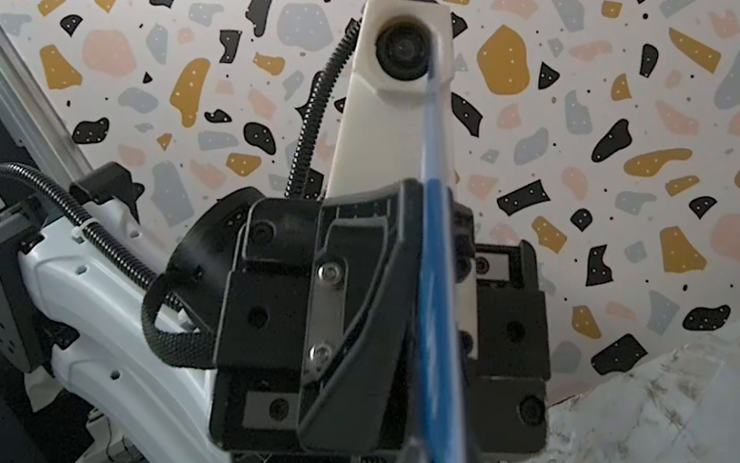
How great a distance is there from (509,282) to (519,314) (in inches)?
0.58

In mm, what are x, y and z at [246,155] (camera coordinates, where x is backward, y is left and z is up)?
(-746, 137, 85)

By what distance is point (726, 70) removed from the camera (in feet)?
1.894

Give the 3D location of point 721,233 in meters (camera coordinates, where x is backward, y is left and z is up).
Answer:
(-0.632, -0.361, -0.002)

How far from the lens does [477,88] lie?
65.3 centimetres

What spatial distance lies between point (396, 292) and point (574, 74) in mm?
545

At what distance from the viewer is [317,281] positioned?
196 mm

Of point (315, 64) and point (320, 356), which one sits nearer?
point (320, 356)

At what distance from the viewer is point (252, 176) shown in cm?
75.3

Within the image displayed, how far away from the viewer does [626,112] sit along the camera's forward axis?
619mm

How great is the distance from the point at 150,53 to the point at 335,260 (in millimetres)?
617

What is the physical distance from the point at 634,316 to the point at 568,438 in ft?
0.508

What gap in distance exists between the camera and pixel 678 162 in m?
0.621

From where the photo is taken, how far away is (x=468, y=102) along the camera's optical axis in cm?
66.1

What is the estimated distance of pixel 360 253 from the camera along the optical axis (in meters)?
0.187

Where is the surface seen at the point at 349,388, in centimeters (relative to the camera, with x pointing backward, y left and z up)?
(-16.2, 0.4, -3.3)

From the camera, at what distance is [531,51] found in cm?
62.4

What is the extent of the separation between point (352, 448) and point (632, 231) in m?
0.560

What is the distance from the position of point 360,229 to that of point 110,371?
0.317m
